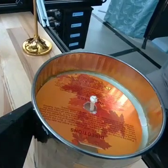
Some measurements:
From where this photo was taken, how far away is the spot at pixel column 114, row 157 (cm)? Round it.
6 centimeters
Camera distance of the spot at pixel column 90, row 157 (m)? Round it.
0.06 meters
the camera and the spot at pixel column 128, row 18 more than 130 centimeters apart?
yes
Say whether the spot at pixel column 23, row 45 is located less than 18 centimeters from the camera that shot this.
no
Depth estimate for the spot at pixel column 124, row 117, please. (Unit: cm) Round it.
10 centimeters
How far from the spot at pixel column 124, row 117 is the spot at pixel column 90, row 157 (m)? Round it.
0.05 meters
